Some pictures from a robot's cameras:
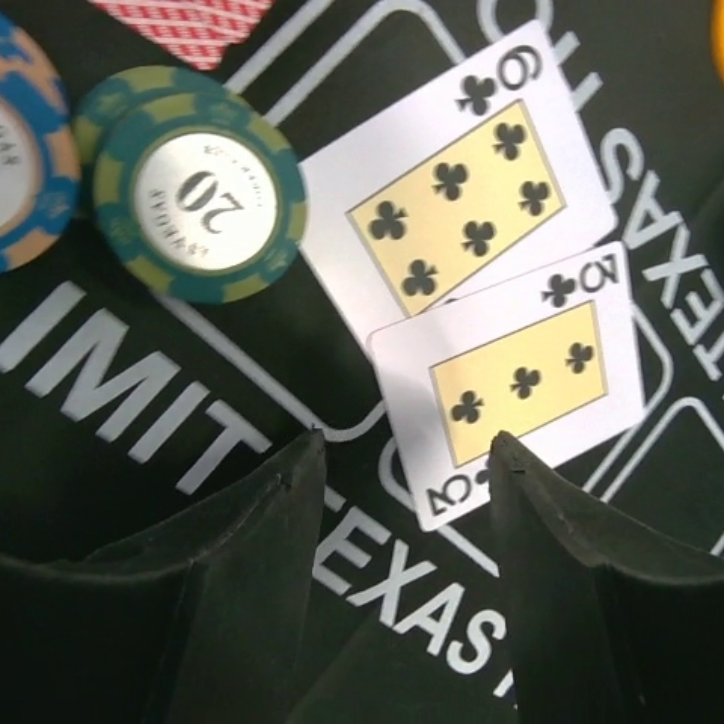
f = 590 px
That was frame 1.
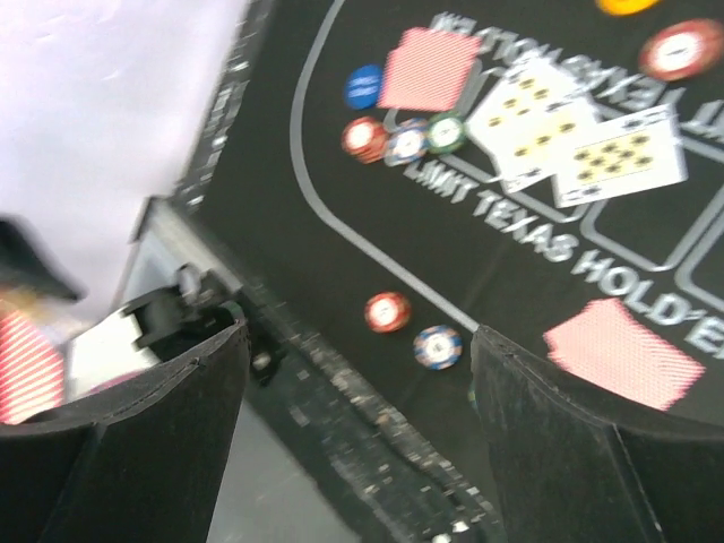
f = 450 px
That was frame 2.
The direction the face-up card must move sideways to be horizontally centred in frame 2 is left.
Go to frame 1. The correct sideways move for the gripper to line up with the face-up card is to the right.
